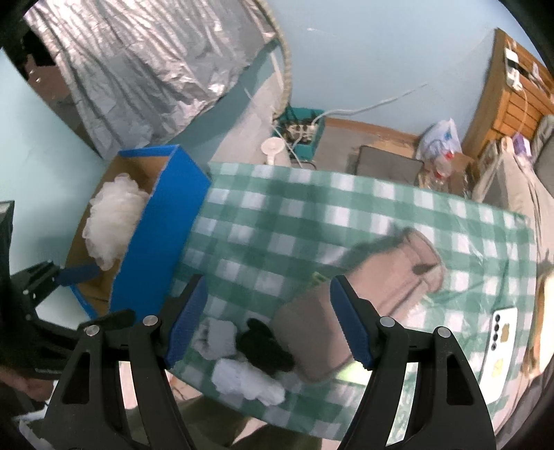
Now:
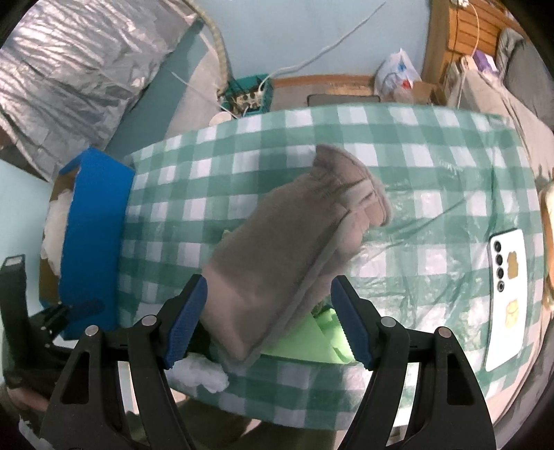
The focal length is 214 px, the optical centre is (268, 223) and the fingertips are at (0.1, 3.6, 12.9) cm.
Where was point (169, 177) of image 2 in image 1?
[254, 204]
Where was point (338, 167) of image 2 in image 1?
[420, 249]
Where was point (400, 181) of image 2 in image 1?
[446, 261]
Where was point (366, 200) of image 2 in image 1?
[431, 276]
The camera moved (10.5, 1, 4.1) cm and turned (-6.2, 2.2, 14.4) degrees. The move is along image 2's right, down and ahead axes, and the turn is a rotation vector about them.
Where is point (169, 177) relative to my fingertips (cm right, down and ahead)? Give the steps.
Match in image 1: (254, 204)
Lens distortion: too large to triangulate
Estimated depth ~ 29.5 cm
Right of the camera ~ -15.1 cm
Down from the camera ~ -7.0 cm
From the fingertips = (right, down, depth) - fingertips = (-15.1, -7.0, 29.5) - (0.1, 3.6, 12.9) = (-15.2, -10.6, 16.6) cm
Between the fingers? no
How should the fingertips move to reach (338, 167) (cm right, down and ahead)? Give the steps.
Match in image 1: (420, 249)
Lens distortion: too large to triangulate
Estimated depth ~ 15.0 cm
Right of the camera ~ 5.3 cm
Down from the camera ~ -4.3 cm
From the fingertips = (right, down, depth) - fingertips = (5.3, -4.3, 15.0) - (0.1, 3.6, 12.9) = (5.2, -7.9, 2.1) cm
Between the fingers? no
